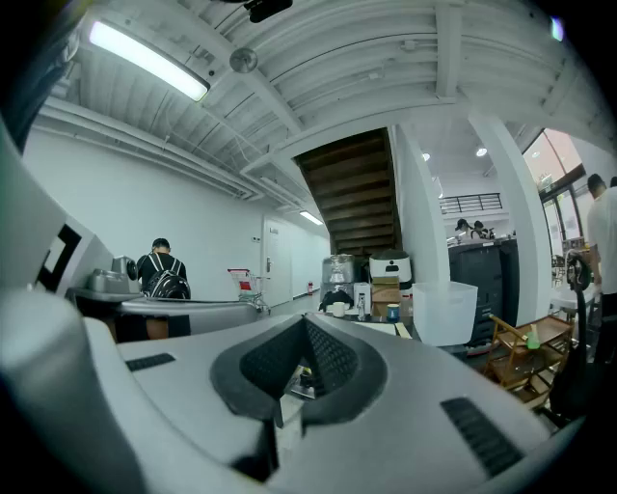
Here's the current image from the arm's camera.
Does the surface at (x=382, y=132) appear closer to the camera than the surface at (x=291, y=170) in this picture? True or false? True
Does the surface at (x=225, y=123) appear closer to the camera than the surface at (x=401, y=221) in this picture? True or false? True
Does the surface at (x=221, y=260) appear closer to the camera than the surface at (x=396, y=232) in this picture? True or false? True
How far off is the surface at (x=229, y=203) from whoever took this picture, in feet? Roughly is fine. 8 feet
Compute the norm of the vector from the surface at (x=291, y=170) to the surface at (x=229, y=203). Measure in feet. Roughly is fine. 4 feet
